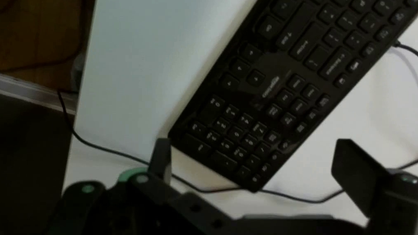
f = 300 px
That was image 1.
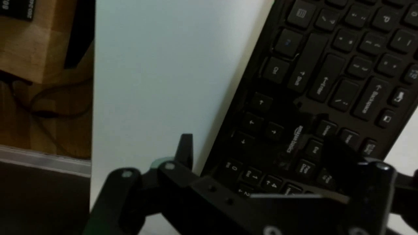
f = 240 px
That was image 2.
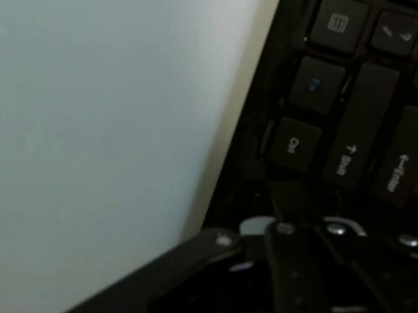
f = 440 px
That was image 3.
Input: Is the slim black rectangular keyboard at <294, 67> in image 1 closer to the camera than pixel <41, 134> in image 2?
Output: Yes
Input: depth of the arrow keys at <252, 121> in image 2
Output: 0.210 m
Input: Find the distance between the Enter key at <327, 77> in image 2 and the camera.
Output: 0.193 m
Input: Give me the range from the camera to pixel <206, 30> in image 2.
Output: 0.215 m
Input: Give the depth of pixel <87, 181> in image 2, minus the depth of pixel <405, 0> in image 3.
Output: 0.837 m
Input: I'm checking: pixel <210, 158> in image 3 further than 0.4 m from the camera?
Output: No
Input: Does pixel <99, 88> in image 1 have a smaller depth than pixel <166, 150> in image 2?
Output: No
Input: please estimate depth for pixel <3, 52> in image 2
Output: 0.243 m
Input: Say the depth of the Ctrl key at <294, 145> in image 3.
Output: 0.170 m
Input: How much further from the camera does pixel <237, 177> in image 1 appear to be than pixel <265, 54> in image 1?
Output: 0.056 m
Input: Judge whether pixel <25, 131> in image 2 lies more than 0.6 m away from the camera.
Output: Yes
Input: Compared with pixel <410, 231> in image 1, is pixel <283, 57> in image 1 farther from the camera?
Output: Yes
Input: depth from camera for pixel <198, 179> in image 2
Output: 0.098 m
